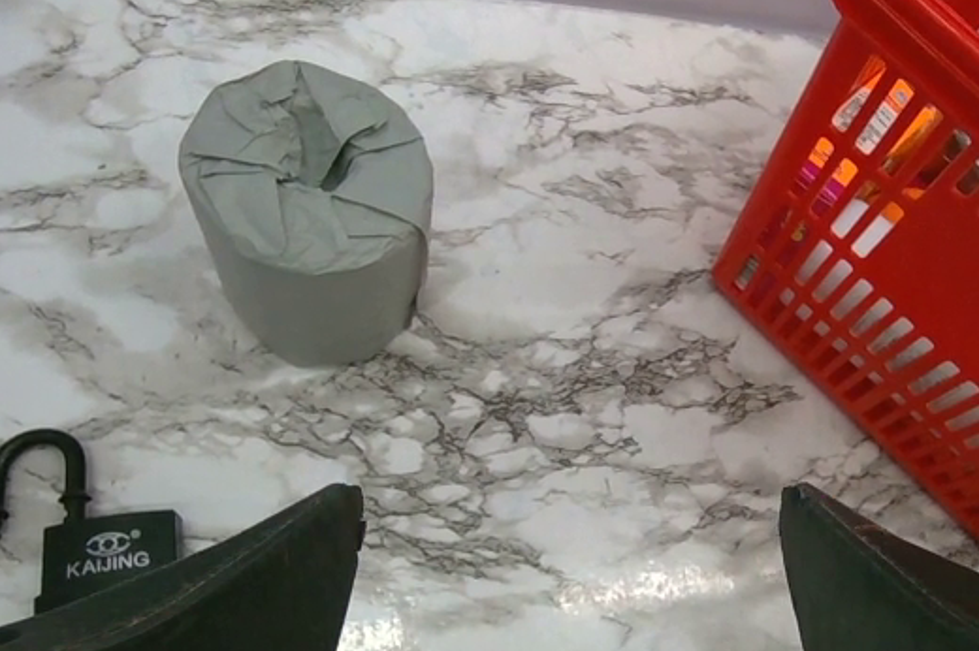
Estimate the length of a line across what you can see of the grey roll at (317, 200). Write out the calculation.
Physical span ≈ 14.6 cm
Edges: (266, 68), (376, 352)
Span in pixels = sqrt((376 - 266)^2 + (352 - 68)^2) = 305 px
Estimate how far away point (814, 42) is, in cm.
62.6
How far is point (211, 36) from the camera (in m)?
0.464
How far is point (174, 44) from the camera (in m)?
0.454
